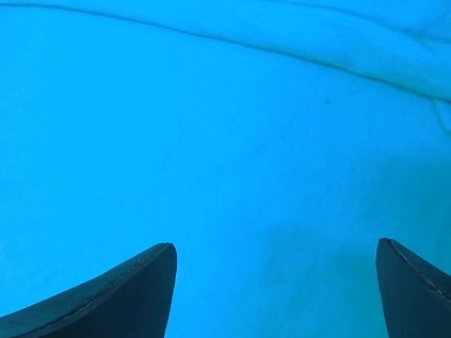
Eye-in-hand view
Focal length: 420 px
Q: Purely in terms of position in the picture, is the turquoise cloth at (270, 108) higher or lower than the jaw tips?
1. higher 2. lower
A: 1.
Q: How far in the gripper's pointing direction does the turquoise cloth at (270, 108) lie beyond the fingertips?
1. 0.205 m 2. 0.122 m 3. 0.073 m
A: 2.
